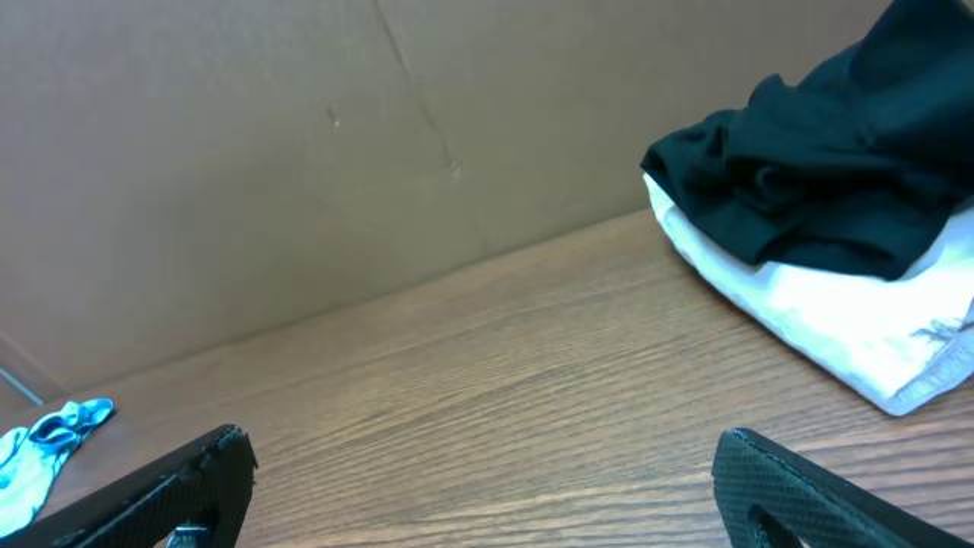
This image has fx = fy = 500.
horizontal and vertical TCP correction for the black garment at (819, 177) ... right by 193 mm, up by 3 mm
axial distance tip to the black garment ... 210 mm
